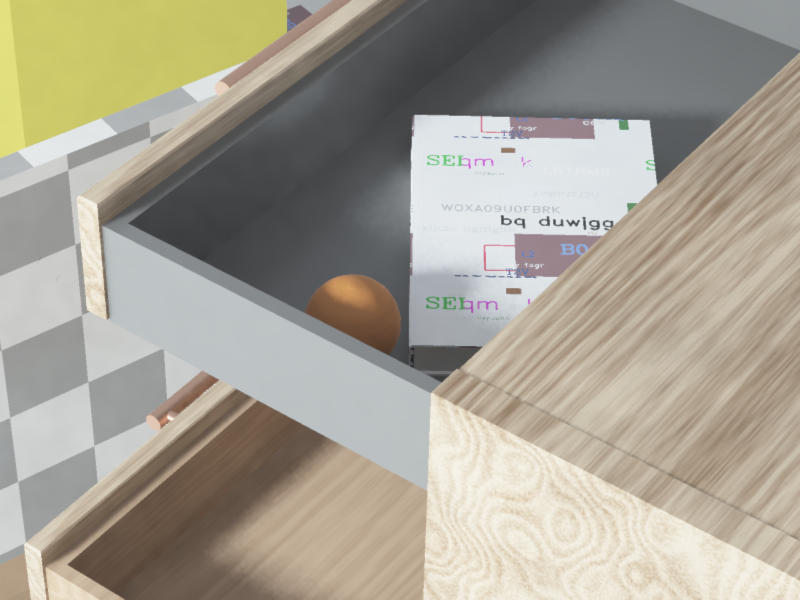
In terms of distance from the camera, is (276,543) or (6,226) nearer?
(276,543)

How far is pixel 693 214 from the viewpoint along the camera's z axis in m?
0.968

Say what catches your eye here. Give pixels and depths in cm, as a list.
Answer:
- book (507, 218): 106.9 cm

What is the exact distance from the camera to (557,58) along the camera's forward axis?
1202mm

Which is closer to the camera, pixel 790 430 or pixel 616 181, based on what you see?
pixel 790 430

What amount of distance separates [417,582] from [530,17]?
0.318 meters

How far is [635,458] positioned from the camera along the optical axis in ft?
2.805

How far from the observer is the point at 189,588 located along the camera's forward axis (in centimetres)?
126.2

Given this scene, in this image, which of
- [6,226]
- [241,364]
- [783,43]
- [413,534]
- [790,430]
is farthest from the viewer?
[6,226]

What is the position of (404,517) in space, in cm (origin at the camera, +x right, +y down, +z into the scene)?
(0.3, 12.4, 130.7)

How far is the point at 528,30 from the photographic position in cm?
122.1

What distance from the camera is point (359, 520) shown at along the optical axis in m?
1.304

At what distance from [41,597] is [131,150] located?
341 millimetres

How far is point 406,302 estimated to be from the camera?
1.050 metres

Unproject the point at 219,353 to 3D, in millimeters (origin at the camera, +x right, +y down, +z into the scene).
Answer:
(-79, 23, 1001)

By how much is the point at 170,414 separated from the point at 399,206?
27.4cm

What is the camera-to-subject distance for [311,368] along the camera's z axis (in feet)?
3.169

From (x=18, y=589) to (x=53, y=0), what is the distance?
3.775 feet
